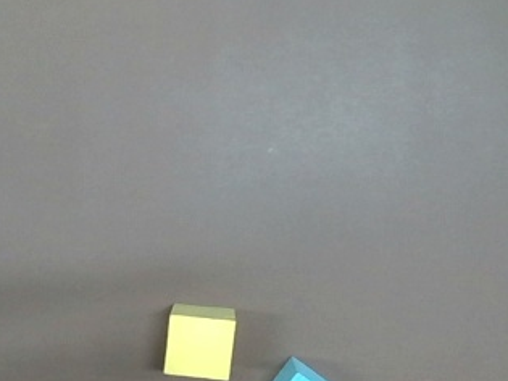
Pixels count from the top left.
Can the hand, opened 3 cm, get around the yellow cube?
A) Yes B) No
B
